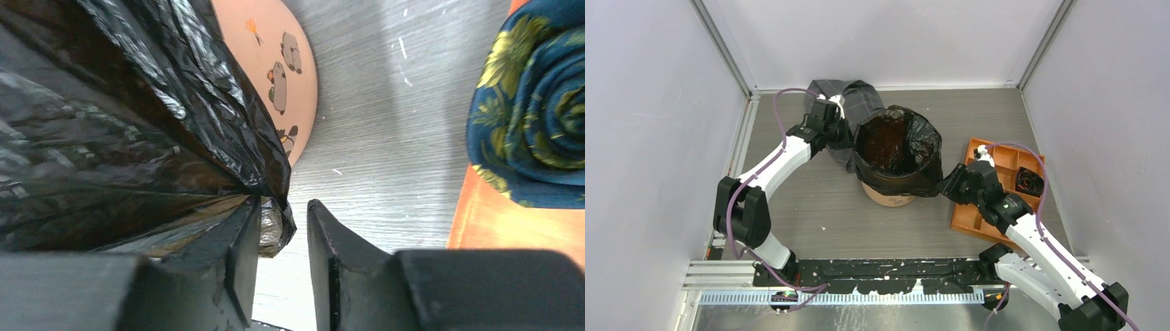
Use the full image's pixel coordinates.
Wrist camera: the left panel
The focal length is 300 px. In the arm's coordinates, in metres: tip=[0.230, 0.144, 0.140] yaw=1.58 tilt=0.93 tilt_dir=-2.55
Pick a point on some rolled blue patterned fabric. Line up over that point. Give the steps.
Rolled blue patterned fabric: pixel (530, 117)
Spot straight below the gripper: (282, 205)
Error right in the image ~ 0.098 m
Error up in the image ~ 0.045 m
Image right, in the arm's axes = (cos(yaw), sin(yaw)) = (cos(1.58), sin(1.58)) = (-0.009, 1.000)
Image up, in the arm's axes = (-sin(yaw), cos(yaw)) = (-1.000, -0.009)
Move = error right * image right + error up * image up = 0.098 * (-0.009, 1.000) + 0.045 * (-1.000, -0.009) = (-0.046, 0.098) m
Goal = tip + move = (0.230, 0.144) + (-0.046, 0.098) = (0.184, 0.242) m
Length of the move = sqrt((-0.046)**2 + 0.098**2) = 0.108 m
Already lined up (within 0.02 m)? 0.108 >= 0.02, so no
